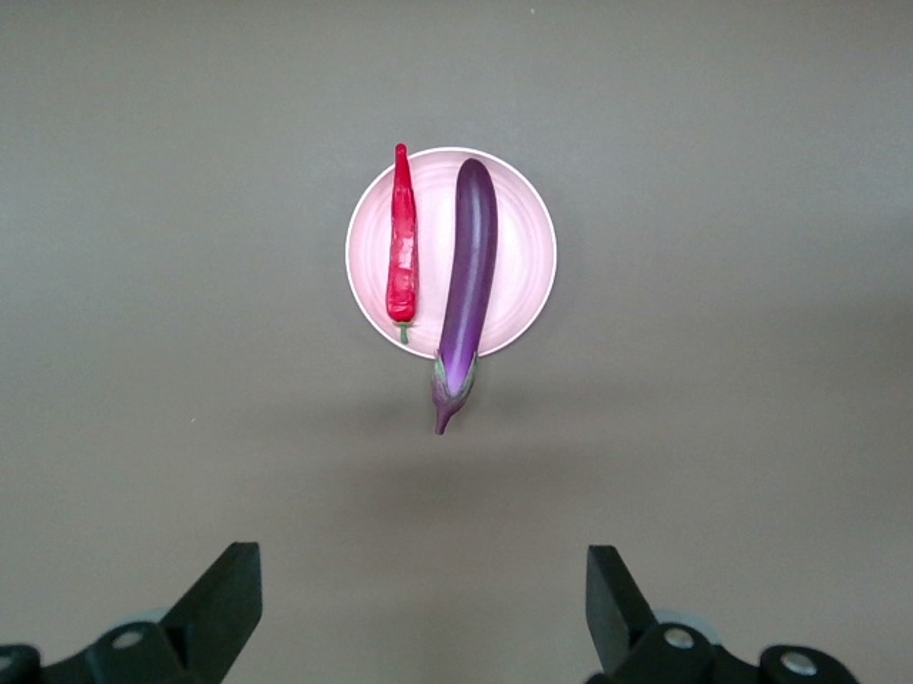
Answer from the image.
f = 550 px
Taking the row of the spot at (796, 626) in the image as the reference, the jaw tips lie above it.
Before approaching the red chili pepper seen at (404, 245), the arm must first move 4.3 cm to the left and 12.6 cm up.
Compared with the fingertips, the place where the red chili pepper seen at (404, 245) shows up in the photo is higher.
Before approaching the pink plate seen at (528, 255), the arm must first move 7.4 cm to the right and 11.8 cm up.
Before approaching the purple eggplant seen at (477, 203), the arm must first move 2.4 cm to the right and 15.9 cm up.
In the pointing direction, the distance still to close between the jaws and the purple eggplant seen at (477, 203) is 32.3 cm.
